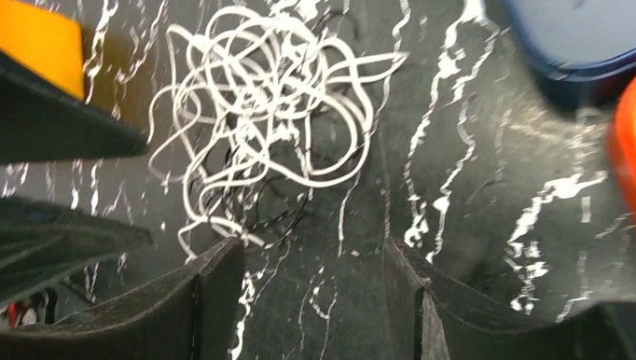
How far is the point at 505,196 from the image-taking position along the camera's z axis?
0.189 metres

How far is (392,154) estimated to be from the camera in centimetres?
22.0

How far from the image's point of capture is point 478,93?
0.197 meters

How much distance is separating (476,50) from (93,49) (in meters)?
0.335

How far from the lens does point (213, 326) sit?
107 millimetres

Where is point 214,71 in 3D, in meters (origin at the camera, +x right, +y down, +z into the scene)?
(-0.073, -0.077, 0.293)

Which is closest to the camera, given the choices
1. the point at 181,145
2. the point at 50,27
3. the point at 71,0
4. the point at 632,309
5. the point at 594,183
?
the point at 632,309

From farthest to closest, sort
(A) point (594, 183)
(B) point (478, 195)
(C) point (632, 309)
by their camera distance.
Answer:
(B) point (478, 195)
(A) point (594, 183)
(C) point (632, 309)

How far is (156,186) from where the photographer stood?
0.326 metres

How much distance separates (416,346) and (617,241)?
12.9 centimetres

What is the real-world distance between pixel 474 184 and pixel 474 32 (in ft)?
0.245

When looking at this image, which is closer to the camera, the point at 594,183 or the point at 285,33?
the point at 594,183

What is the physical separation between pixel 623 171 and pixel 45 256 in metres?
0.235

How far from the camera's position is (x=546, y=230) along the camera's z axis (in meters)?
0.179

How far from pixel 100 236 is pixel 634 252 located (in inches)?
8.70

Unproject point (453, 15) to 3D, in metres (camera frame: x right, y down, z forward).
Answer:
(0.069, -0.083, 0.204)

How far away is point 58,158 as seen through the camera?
207mm

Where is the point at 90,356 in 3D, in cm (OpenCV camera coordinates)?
(-3.0, 2.3, 5.3)

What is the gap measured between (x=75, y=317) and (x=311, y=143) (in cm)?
18.3

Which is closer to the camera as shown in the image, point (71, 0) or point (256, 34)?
point (256, 34)

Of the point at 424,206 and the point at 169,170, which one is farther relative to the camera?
the point at 169,170

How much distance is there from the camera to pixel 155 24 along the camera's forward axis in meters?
0.328

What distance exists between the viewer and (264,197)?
26.7 cm
